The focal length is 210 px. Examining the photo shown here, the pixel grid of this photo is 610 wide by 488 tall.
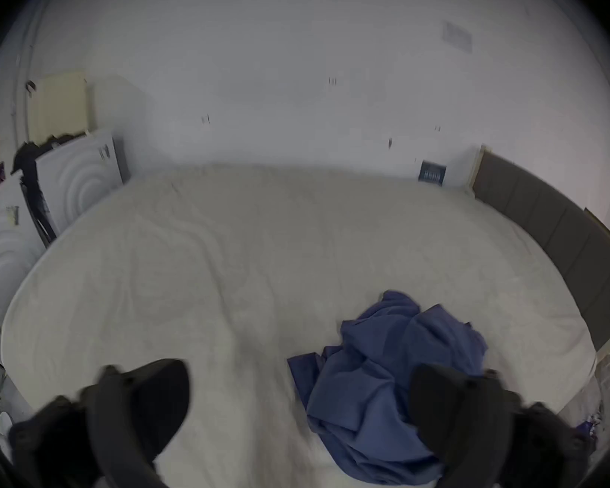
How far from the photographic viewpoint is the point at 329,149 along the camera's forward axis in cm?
103.5

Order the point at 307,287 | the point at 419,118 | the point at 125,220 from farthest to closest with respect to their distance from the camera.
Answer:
the point at 419,118
the point at 125,220
the point at 307,287

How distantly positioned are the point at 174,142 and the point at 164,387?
1.313 metres

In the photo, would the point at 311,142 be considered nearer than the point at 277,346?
No

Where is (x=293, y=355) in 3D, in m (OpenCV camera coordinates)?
(-0.015, 0.151, 0.261)

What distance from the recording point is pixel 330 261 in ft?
1.394

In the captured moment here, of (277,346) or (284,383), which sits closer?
(284,383)

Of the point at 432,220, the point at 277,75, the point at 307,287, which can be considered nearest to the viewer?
the point at 307,287

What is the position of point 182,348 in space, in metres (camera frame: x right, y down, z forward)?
(-0.175, 0.146, 0.245)

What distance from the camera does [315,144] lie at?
102.1 centimetres

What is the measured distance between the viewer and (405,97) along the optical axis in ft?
2.781

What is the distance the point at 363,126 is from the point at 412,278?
87.4 cm

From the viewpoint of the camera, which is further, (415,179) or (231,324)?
(415,179)

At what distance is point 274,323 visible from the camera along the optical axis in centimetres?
30.0

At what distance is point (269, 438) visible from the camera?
0.558ft

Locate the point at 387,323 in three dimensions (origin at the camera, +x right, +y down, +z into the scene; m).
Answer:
(0.107, 0.101, 0.247)

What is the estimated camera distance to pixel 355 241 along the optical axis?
492 millimetres

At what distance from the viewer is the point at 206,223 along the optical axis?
0.504 m

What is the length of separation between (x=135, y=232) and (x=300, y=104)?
89.9 cm

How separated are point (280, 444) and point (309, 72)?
1.234 metres

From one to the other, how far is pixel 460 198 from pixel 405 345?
1.001 metres

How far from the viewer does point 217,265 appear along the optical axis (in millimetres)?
385

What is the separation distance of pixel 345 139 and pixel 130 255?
103.5 cm
